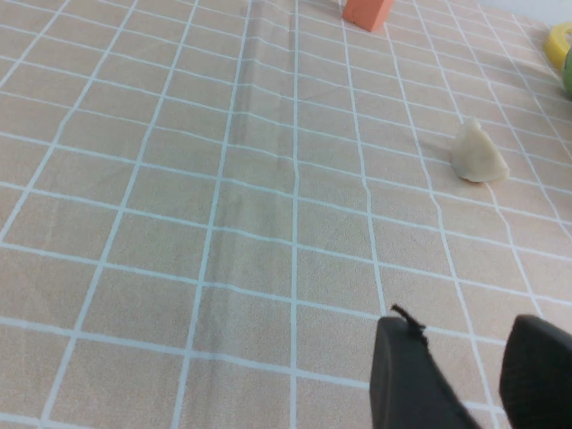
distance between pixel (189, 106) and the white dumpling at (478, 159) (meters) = 0.222
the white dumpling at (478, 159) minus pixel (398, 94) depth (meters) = -0.069
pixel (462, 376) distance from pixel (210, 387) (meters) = 0.130
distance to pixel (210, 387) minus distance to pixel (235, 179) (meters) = -0.108
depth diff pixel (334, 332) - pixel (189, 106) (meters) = -0.111
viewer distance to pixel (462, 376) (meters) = 0.278
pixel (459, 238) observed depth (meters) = 0.361
